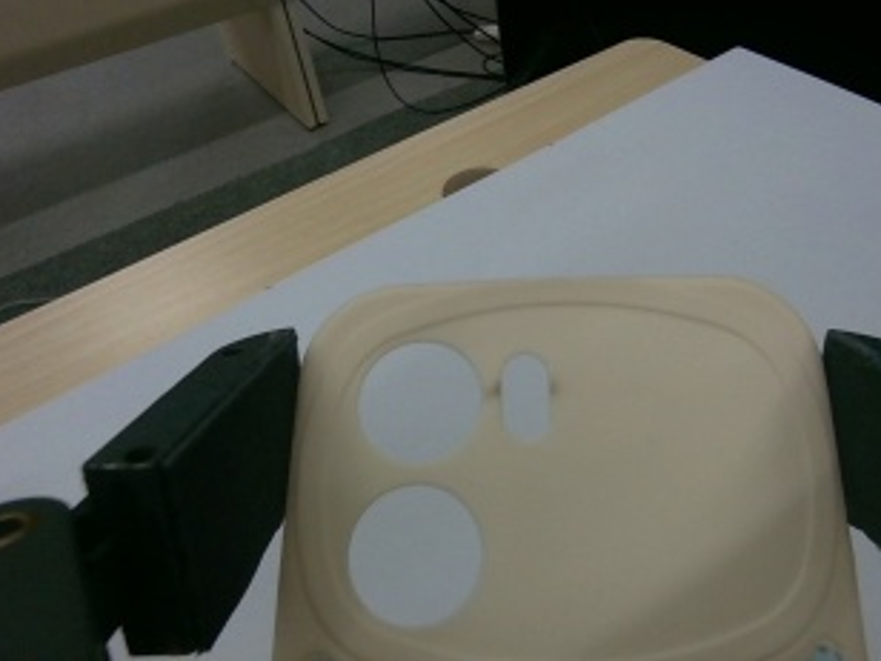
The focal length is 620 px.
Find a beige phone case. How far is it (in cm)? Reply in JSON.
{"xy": [567, 496], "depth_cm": 8.3}
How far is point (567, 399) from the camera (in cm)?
8.7
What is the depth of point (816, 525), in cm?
8.1
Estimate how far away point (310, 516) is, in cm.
8.4
